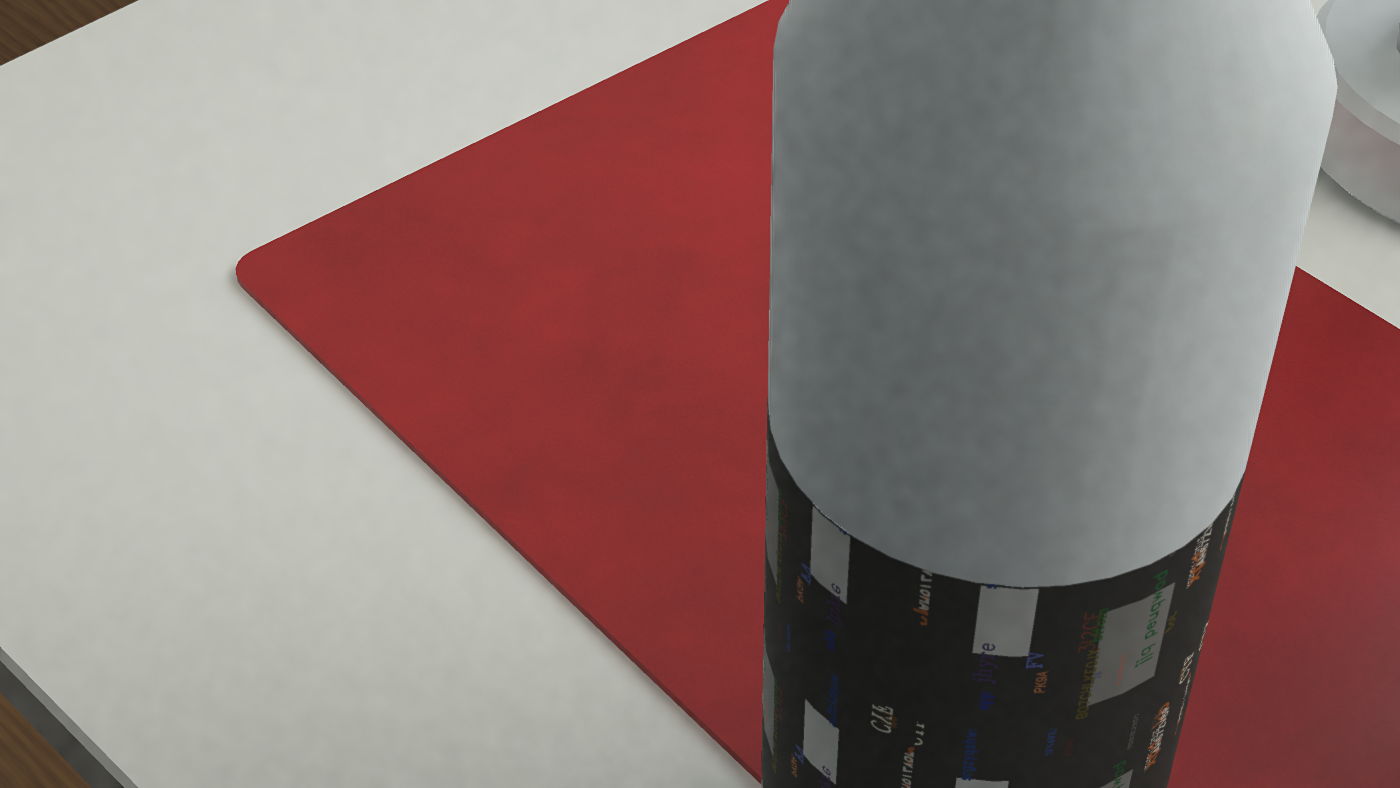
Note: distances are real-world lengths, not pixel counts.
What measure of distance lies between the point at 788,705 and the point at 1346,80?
35.5 cm

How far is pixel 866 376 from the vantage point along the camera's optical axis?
32.9 cm

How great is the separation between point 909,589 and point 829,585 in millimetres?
20

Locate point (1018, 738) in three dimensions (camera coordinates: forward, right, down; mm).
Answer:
(377, 58, 63)

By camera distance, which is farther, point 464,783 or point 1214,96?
point 464,783

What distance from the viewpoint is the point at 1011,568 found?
0.344 meters

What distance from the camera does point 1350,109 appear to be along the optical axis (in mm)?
656

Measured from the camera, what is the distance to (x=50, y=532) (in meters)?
0.573

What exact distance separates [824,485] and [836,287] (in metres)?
0.046

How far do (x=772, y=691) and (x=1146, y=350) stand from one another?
13.7 cm

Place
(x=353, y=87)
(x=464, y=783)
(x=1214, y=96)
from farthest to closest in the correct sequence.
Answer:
(x=353, y=87)
(x=464, y=783)
(x=1214, y=96)

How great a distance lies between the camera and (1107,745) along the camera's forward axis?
0.385 metres

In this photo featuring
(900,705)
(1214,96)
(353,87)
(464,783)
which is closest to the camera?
(1214,96)

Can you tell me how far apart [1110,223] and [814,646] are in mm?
123

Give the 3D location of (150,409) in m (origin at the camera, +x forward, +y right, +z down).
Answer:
(0.608, -0.162, 0.005)

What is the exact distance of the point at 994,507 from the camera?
33.5cm

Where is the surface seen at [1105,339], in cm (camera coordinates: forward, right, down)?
(30.9, 6.1, -0.8)

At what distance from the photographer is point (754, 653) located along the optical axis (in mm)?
535

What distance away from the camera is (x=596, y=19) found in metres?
0.754

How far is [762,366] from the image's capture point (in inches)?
24.18

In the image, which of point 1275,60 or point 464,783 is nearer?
point 1275,60

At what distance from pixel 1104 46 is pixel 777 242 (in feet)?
0.243
